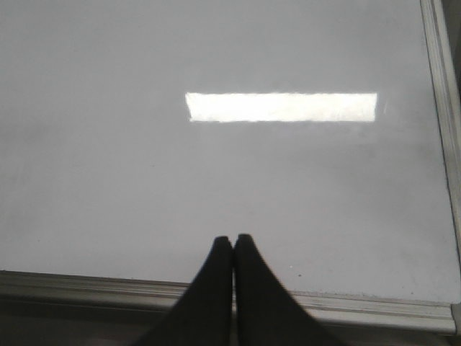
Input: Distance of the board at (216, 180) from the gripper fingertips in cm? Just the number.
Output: 17.8
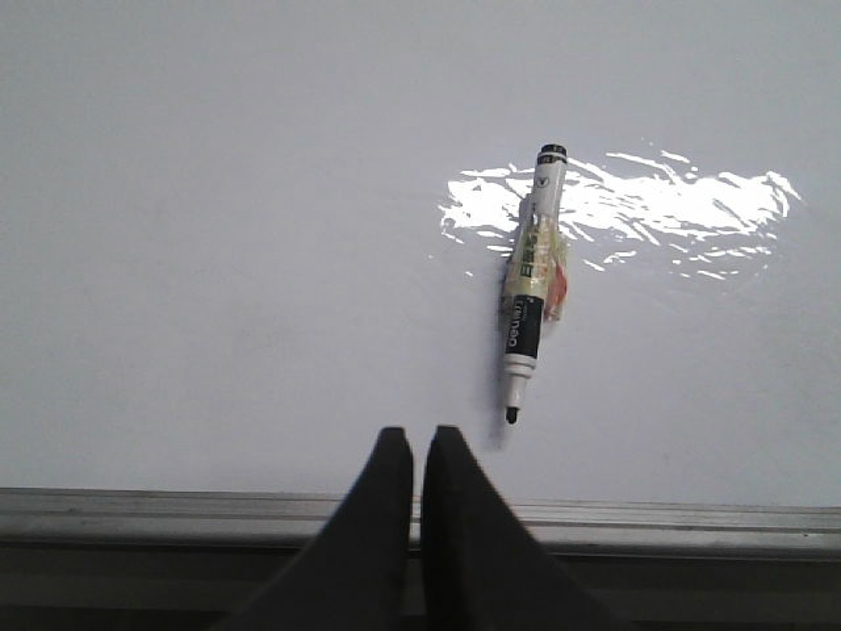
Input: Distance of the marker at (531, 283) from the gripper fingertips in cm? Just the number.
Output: 19.2
